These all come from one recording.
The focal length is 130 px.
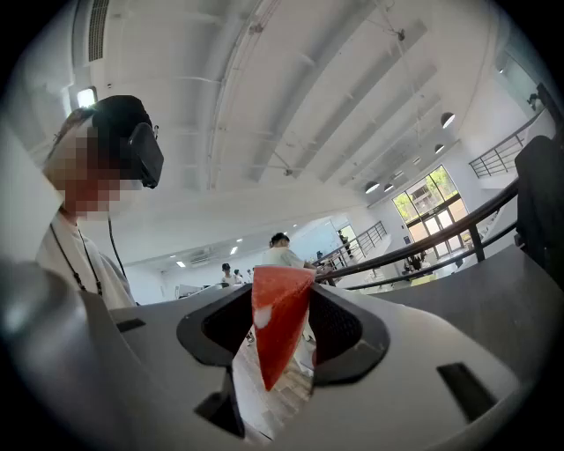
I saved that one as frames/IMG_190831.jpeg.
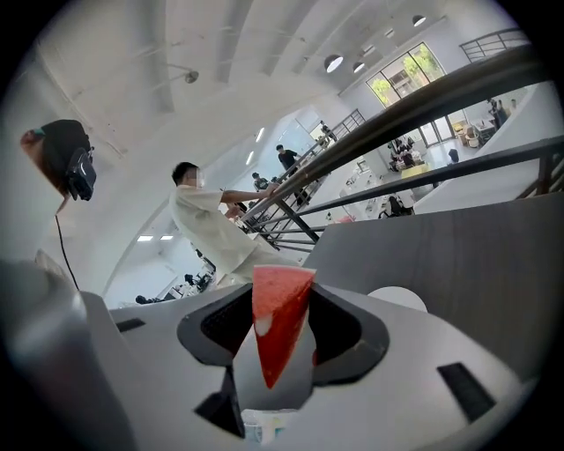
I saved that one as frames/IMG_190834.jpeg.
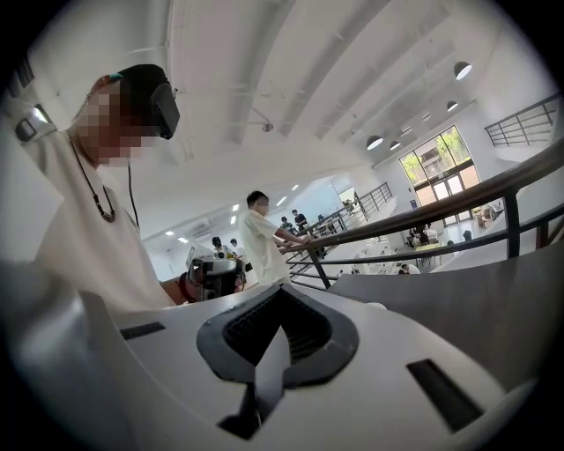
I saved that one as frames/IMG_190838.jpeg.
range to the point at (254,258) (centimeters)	94
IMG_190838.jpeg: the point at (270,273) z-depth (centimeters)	88
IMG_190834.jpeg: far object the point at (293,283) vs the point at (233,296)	point at (293,283)
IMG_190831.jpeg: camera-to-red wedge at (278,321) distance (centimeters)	7
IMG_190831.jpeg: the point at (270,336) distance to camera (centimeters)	7
